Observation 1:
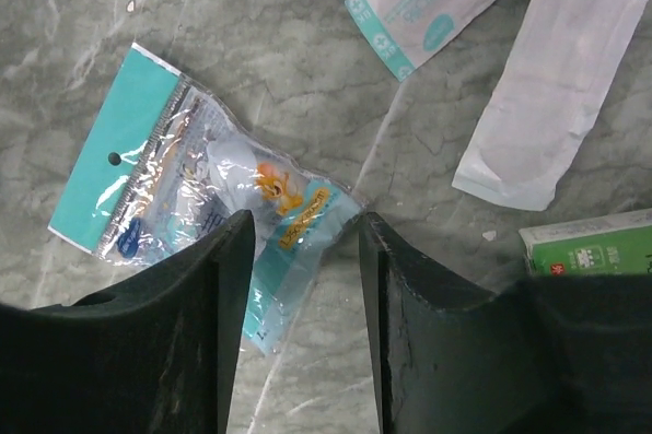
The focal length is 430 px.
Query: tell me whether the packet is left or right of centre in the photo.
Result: Left.
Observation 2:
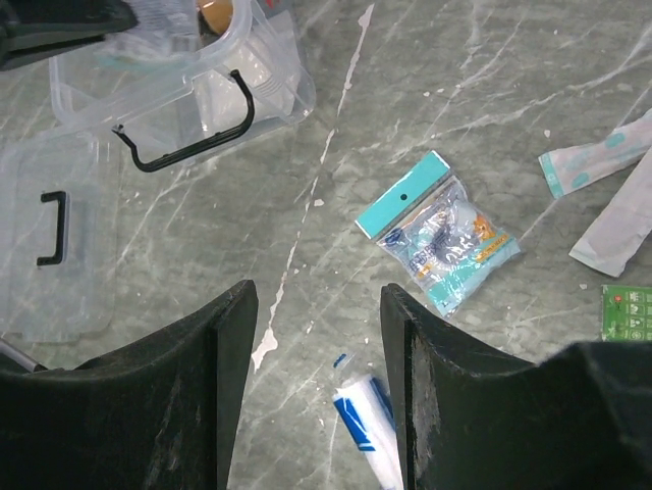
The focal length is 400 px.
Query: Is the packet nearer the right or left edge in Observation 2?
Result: Right.
